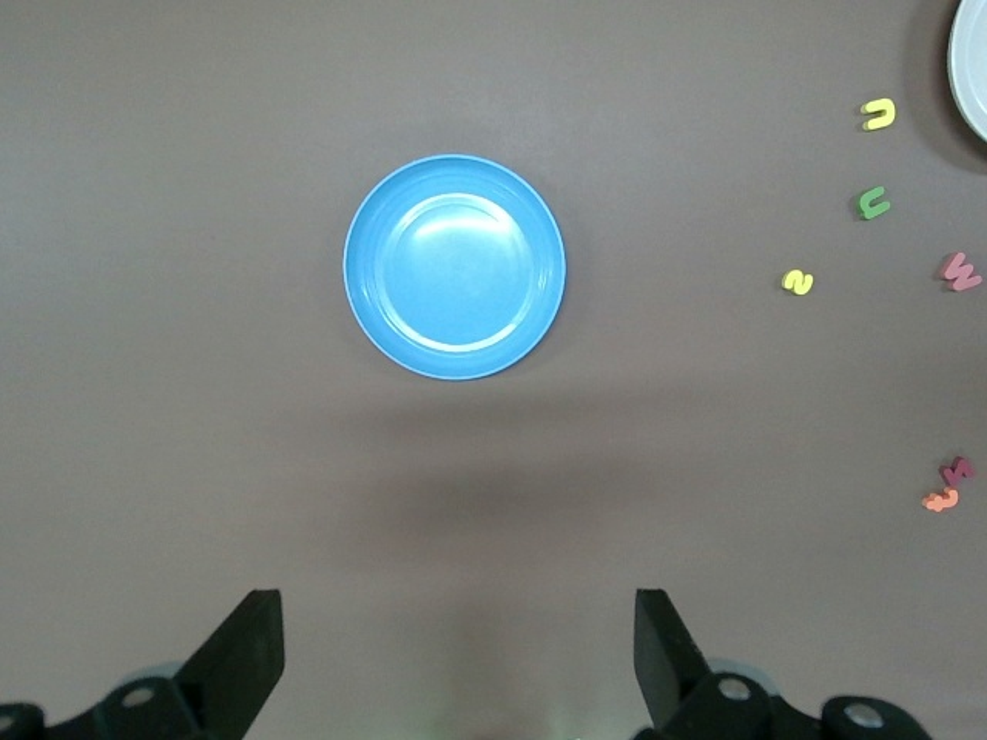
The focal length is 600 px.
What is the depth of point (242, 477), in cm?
59.6
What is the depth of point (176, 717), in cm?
9.8
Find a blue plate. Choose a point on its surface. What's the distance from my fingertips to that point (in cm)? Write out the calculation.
Where the fingertips would meet: pixel (460, 602), depth ≈ 16.4 cm
Blue plate: pixel (454, 255), depth ≈ 54.4 cm
Forward = object depth - fingertip depth = 54.4 - 16.4 = 38.0 cm
Right of the fingertips ≈ -3.0 cm
Down from the fingertips ≈ -17.3 cm
Total distance = sqrt(forward^2 + right^2 + down^2) = sqrt(38.0^2 + (-3.0)^2 + (-17.3)^2) = 41.9 cm
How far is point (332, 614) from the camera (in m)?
0.623
